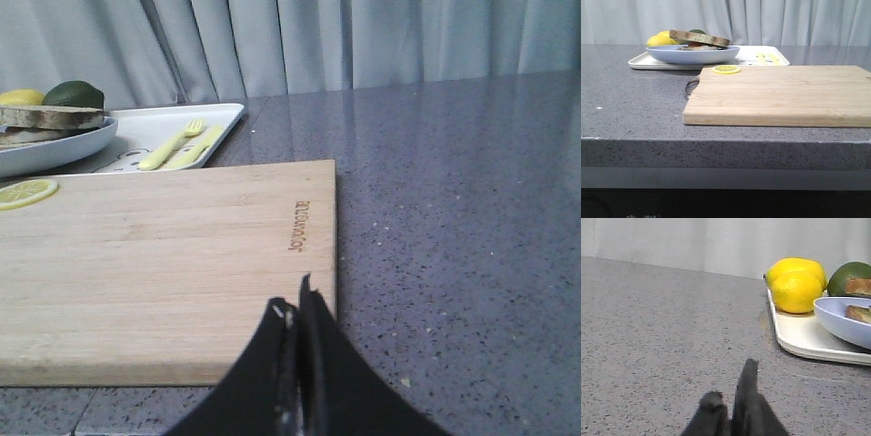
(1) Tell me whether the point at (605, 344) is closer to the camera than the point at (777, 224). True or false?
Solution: true
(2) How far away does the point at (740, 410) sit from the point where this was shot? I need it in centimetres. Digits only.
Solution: 12.0
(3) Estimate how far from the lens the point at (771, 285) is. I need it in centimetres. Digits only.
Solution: 60.8
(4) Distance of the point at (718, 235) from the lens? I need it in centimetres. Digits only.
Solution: 77.3
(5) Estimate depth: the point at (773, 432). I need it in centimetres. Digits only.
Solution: 9.7
